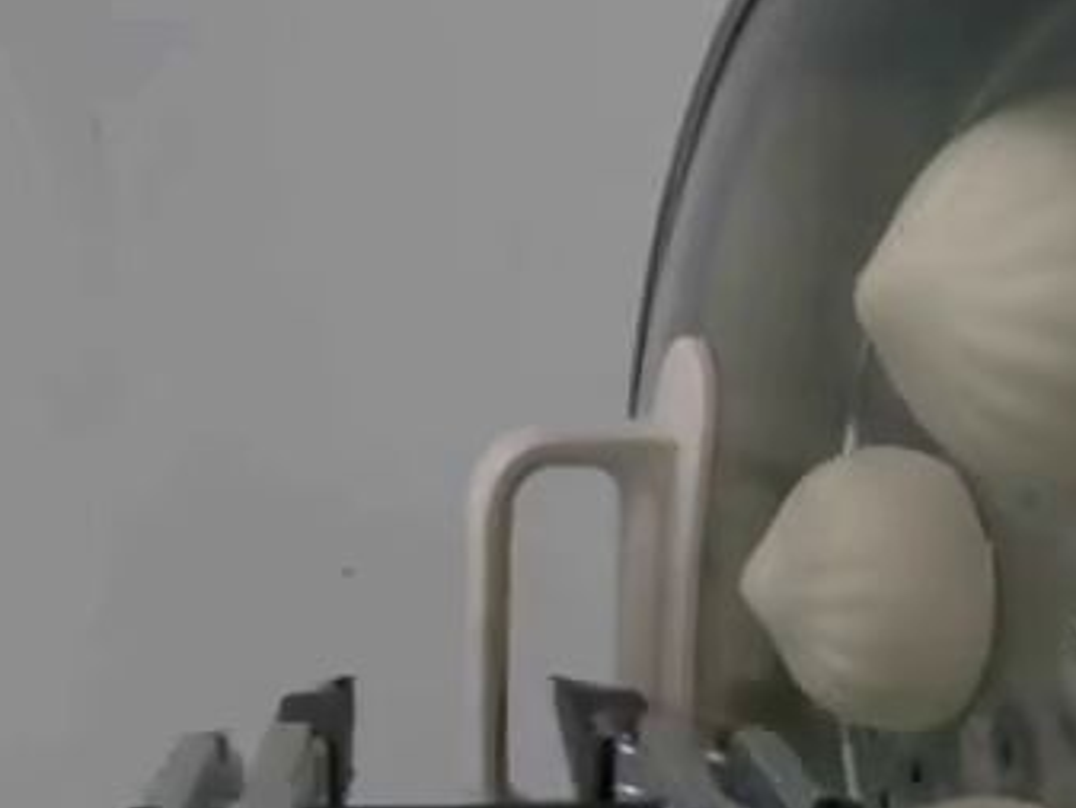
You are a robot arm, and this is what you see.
I'm about to grab the steamed baozi @ (873, 573). How wide is it in mm? Tell me briefly.
Answer: Looks like 60 millimeters.
What is the depth value of the steamed baozi @ (873, 573) in mm? Tell me briefly.
Answer: Maybe 263 millimeters.
